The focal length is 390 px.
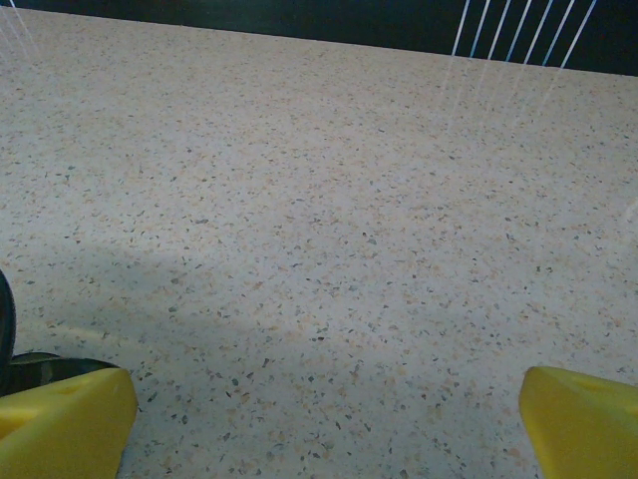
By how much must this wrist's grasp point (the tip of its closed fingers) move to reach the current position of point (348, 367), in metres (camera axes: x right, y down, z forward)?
(0.011, 0.022, 0.084)

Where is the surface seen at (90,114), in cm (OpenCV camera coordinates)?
(-18.2, -10.2, 30.6)

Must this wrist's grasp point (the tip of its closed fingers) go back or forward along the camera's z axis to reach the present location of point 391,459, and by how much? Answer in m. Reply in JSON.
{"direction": "forward", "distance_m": 0.059}

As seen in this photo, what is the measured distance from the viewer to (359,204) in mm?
249

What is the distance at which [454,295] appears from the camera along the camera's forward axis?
0.205m

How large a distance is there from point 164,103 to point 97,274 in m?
0.176

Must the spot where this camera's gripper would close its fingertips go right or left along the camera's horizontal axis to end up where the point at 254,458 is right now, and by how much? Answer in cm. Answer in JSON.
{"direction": "left", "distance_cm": 2.7}

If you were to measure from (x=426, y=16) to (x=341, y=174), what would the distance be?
0.766ft

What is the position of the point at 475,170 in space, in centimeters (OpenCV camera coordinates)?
(11.0, -5.2, 27.7)

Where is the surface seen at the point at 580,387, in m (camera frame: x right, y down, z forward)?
(0.051, 0.028, 0.076)

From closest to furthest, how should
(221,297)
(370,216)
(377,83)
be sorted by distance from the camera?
(221,297) < (370,216) < (377,83)

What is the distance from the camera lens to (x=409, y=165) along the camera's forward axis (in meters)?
0.278

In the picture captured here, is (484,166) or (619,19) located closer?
(484,166)

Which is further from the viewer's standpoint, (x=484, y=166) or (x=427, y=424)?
(x=484, y=166)

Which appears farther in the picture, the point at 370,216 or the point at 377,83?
the point at 377,83

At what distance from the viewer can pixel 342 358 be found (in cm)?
18.0

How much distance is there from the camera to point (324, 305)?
0.650 feet

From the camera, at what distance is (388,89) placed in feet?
1.151

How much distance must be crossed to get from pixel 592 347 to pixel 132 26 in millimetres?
504

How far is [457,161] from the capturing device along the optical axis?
28.4 centimetres

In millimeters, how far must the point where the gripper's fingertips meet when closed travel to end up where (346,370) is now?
86

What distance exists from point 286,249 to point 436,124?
178mm

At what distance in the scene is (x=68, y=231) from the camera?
224mm

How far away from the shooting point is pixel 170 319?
18.9 centimetres

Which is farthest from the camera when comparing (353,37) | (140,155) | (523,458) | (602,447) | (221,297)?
(353,37)

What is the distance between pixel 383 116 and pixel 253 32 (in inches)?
8.12

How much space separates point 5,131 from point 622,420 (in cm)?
37.9
